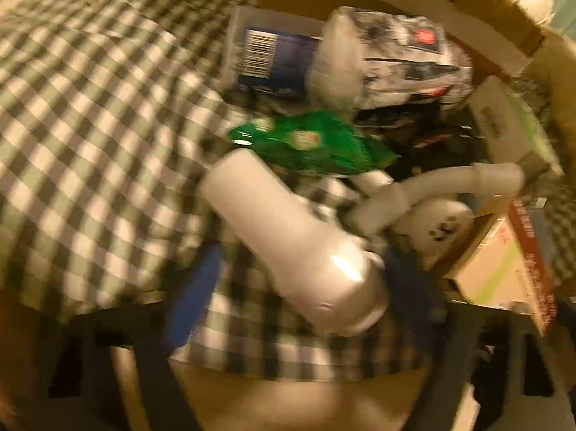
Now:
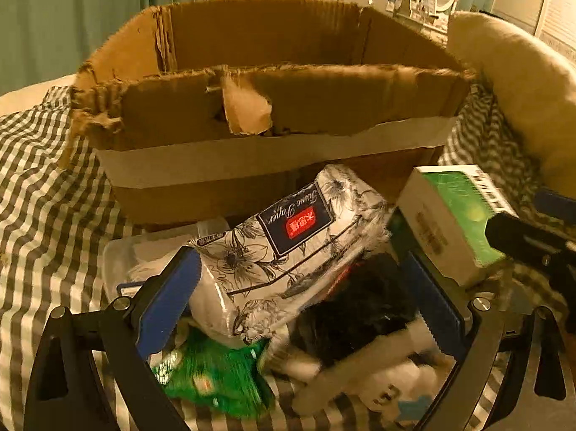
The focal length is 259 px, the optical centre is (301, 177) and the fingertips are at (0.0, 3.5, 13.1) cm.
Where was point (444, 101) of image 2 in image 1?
[523, 40]
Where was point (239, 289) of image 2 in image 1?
[369, 57]
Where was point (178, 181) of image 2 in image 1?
out of view
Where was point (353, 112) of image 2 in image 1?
out of view
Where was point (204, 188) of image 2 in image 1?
out of view
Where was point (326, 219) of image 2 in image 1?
[439, 49]
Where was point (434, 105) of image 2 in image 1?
[517, 37]
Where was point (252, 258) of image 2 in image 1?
[391, 35]
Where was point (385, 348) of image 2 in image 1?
[457, 178]
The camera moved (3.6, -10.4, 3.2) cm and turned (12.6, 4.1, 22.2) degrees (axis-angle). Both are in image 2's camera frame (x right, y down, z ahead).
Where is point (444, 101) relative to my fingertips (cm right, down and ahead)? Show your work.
In image 1: (523, 40)
Lens distortion: too large to triangulate
Depth by eye ≈ 15.0 cm
Right of the camera ≈ 9.6 cm
Down from the camera ≈ -5.2 cm
From the fingertips = (right, down, depth) - fingertips = (9.6, -5.2, 15.0) - (0.0, 3.5, 13.1) = (9.6, -8.7, 1.9) cm
If I closed now, would that point be between the fingertips? no
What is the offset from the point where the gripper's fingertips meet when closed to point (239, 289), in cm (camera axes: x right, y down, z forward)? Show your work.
In image 1: (369, 57)
Lens distortion: too large to triangulate
Depth by eye ≈ 11.1 cm
Right of the camera ≈ -2.9 cm
Down from the camera ≈ 5.3 cm
From the fingertips = (right, down, depth) - fingertips = (-2.9, 5.3, 11.1) - (0.0, 3.5, 13.1) = (-2.9, 1.8, -2.0) cm
If I closed now, would that point be between the fingertips? maybe
